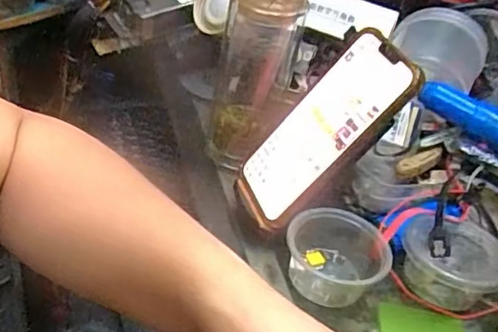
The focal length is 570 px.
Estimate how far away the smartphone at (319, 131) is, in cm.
44.7
